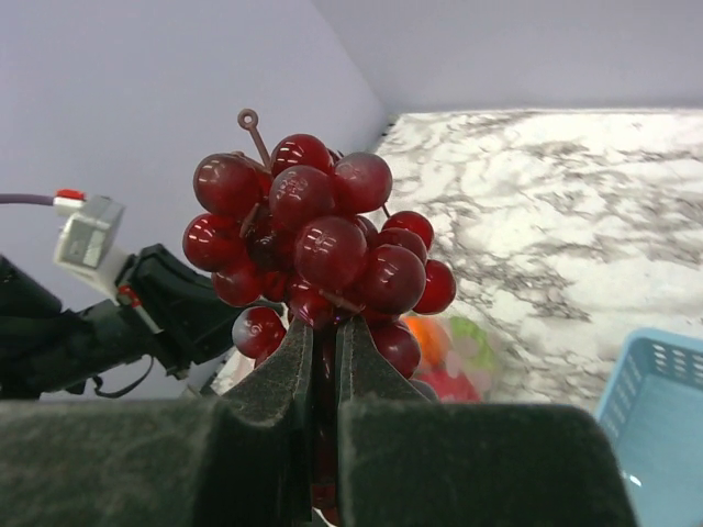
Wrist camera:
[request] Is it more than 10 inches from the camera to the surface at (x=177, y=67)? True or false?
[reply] true
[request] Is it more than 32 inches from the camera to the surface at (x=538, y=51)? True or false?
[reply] false
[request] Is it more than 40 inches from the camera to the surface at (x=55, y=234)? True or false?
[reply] false
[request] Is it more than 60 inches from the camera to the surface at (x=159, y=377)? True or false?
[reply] false
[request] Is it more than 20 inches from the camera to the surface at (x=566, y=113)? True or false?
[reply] true
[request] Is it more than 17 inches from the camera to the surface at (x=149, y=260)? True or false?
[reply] false
